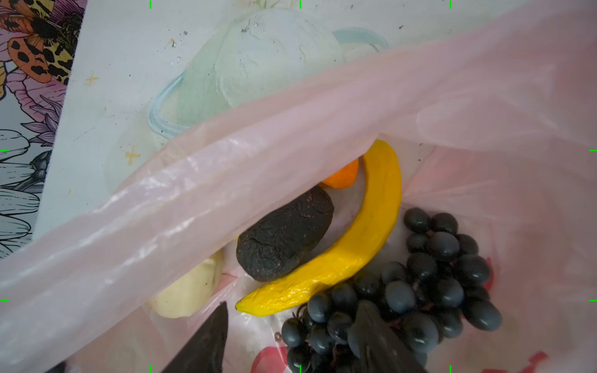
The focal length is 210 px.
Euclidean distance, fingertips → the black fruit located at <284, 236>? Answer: 6.4 centimeters
